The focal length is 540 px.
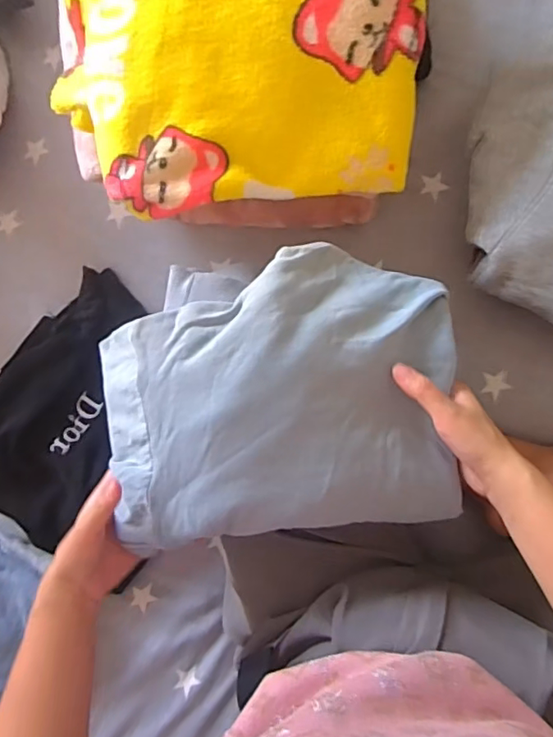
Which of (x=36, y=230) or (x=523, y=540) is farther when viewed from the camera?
(x=36, y=230)

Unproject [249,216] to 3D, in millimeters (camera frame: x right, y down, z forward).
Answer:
(-29, -161, 575)

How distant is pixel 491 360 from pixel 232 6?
1.343ft

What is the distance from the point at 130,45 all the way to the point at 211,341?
248 mm

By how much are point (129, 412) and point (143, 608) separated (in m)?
0.27

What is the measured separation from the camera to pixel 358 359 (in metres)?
0.43

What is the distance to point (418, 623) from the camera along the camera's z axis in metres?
0.42

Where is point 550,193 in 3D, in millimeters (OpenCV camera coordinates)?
(237, -152, 462)

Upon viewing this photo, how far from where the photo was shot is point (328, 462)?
418 mm

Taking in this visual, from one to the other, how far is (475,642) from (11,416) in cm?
51.4

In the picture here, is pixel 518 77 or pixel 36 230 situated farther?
pixel 36 230

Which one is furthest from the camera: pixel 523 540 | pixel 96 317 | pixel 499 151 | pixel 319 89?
pixel 96 317

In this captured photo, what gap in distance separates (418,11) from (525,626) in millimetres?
514

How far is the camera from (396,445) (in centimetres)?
43.1

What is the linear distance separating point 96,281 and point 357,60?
34.3 centimetres

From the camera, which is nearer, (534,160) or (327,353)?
(327,353)

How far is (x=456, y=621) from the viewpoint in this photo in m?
0.43

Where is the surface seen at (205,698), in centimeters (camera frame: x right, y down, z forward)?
(-7.8, 36.6, 59.3)

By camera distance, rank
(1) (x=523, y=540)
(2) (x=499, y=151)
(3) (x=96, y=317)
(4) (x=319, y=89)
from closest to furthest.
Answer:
1. (1) (x=523, y=540)
2. (4) (x=319, y=89)
3. (2) (x=499, y=151)
4. (3) (x=96, y=317)

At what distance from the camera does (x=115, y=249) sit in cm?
63.0

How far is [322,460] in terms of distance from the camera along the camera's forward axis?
0.42m

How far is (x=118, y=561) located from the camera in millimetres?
479

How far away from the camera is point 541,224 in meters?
0.46
